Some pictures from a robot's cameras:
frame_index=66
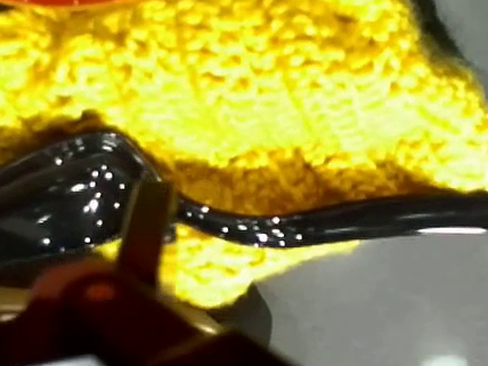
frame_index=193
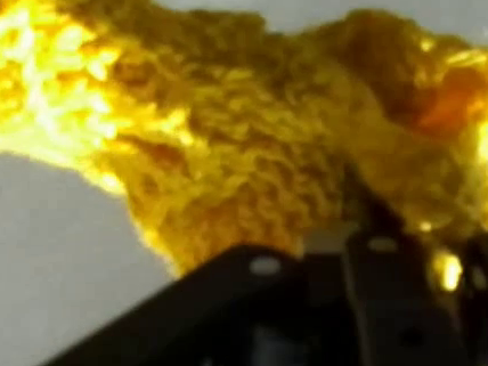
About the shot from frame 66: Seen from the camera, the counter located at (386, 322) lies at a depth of 15.9 in.
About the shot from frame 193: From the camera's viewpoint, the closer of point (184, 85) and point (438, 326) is point (438, 326).
